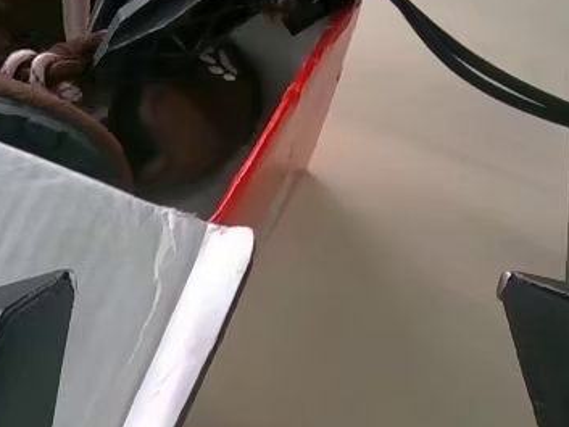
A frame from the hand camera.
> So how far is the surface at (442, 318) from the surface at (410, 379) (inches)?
1.3
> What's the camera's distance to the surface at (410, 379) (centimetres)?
21.4
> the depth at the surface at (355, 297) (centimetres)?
23.6
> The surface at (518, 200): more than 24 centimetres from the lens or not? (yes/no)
Yes.
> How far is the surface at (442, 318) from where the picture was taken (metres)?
0.238
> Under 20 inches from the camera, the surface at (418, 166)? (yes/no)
Yes.
